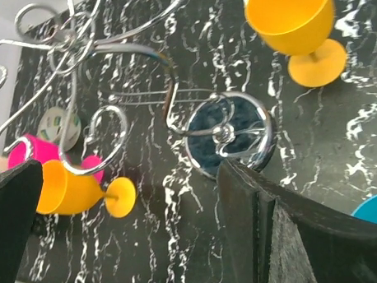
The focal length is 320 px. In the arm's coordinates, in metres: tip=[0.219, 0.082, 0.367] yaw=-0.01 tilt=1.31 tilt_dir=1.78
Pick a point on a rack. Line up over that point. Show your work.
Rack: at (72, 51)
Spot straight below the gripper: (310, 215)
Offset right in the picture: about -0.092 m
Offset up in the picture: about 0.116 m
Picture right, in the arm's axes = (cos(yaw), sin(yaw)) = (cos(-0.01), sin(-0.01)) = (1.000, -0.010)
Picture up, in the arm's axes = (-sin(yaw), cos(yaw)) = (0.010, 1.000)
Move = offset right * picture right + offset up * picture up = -0.092 * (1.000, -0.010) + 0.116 * (0.010, 1.000) = (-0.091, 0.117) m
Goal = tip + move = (0.219, 0.082) + (-0.091, 0.117) = (0.128, 0.199) m
Distance to move = sqrt((-0.091)^2 + 0.117^2) = 0.148 m
Lined up before moving (within 0.02 m)? 0.148 >= 0.02, so no
